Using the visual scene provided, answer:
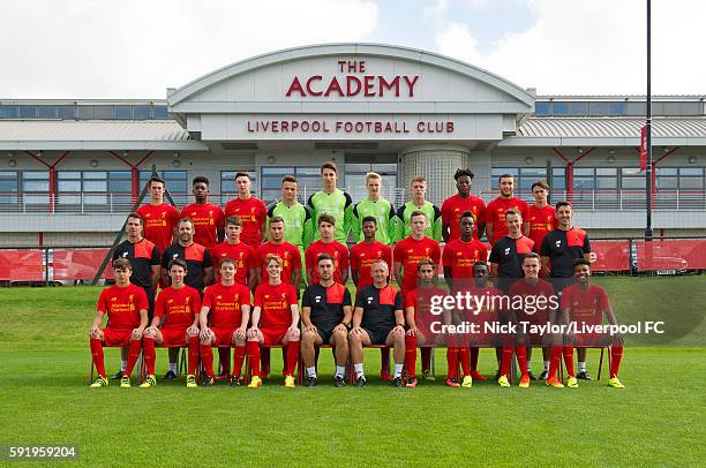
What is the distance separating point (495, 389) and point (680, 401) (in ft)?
5.93

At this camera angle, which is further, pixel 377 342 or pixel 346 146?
pixel 346 146

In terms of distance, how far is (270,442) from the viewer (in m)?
5.18

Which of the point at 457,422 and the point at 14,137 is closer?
the point at 457,422

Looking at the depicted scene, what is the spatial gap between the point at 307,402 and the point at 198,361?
1966 millimetres

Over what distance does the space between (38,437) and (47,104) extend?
3649 cm

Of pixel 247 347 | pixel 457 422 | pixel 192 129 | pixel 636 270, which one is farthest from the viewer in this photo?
pixel 192 129

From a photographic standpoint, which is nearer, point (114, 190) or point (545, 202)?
point (545, 202)

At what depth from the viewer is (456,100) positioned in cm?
2794

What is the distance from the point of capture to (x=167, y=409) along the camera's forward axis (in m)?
6.43

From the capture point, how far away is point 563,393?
752 cm

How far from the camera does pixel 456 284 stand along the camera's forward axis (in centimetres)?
844

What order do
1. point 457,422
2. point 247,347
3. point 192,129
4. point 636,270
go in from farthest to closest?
1. point 192,129
2. point 636,270
3. point 247,347
4. point 457,422

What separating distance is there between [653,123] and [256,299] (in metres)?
29.4

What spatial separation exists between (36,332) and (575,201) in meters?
21.3

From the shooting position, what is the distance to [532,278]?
26.7 ft

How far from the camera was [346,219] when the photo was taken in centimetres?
955

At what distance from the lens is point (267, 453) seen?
4.86m

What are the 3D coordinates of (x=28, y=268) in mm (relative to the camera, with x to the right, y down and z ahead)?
(-8731, 915, 19938)

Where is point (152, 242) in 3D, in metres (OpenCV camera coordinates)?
(-2.47, 0.11, 9.15)

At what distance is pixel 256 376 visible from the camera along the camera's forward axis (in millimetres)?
7988

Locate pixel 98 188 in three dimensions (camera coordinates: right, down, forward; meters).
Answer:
(-10.43, -1.87, 30.41)

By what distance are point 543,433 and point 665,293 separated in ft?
44.8
